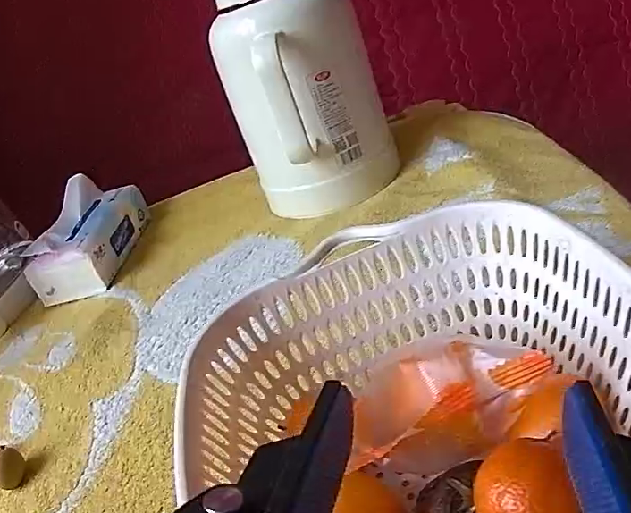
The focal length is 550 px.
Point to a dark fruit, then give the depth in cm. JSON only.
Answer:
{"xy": [455, 511], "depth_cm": 16.8}

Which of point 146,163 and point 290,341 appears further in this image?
point 146,163

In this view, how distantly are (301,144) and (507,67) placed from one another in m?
0.62

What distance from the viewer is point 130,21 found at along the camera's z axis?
0.94 metres

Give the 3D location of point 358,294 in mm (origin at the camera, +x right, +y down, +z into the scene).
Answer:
(20, 17, 252)

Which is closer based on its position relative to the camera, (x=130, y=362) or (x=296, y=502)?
(x=296, y=502)

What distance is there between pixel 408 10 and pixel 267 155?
0.57 metres

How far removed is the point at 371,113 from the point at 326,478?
1.248 ft

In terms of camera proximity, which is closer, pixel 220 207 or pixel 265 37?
pixel 265 37

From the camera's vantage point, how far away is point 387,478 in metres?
0.19

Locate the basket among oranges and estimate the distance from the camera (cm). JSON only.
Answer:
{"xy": [524, 491], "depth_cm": 13.7}

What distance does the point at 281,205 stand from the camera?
18.51 inches

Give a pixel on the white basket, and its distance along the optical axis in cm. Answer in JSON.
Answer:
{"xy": [549, 278], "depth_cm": 21.5}

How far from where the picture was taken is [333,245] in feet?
0.84

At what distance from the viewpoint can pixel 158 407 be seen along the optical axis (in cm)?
31.9

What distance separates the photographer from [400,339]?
25.5 centimetres

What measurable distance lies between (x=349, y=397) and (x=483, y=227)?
0.463 ft

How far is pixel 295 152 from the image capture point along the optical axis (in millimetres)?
397

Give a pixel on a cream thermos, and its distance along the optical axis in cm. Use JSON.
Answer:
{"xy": [298, 73], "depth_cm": 39.5}

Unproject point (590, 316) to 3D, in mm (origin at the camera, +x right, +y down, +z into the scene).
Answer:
(104, 23, 190)

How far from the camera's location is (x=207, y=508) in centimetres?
8.0
